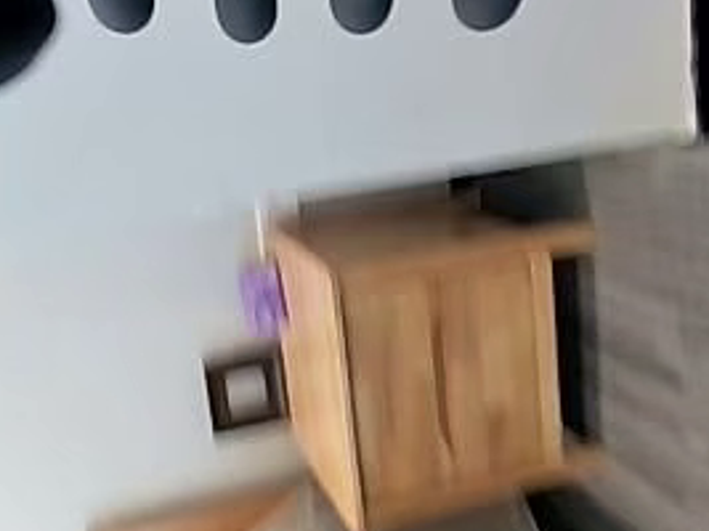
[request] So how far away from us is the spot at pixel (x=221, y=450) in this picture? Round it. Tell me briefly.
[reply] 1.4 m, roughly.
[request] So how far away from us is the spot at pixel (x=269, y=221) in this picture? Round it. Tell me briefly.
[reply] 1.3 m, roughly.
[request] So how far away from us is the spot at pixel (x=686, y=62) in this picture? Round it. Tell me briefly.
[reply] 1.0 m, roughly.
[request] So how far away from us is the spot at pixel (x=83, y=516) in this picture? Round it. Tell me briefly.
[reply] 1.4 m, roughly.
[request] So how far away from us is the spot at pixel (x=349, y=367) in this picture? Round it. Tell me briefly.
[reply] 1.2 m, roughly.
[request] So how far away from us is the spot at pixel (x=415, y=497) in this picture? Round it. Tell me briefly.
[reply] 1.2 m, roughly.
